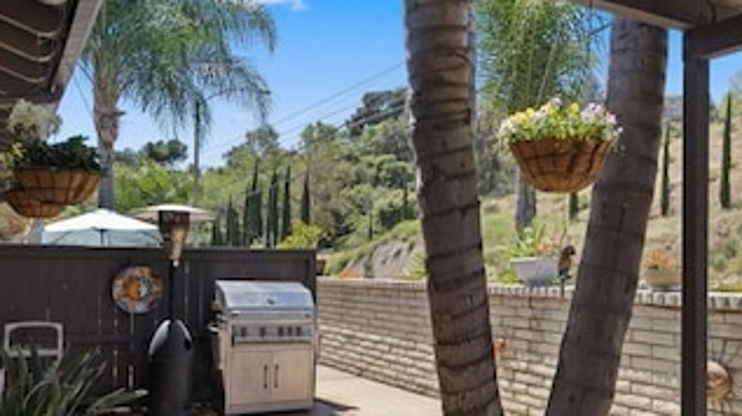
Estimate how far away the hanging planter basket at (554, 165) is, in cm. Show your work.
Edge pixels: (509, 149), (612, 149)
Real span ≈ 39.4 cm
Span in the image = 612 − 509 = 103 px
Focal length ≈ 760 px
Depth = focal length × real span ÷ span in the image = 760 × 39.4 ÷ 103 = 290.7 cm
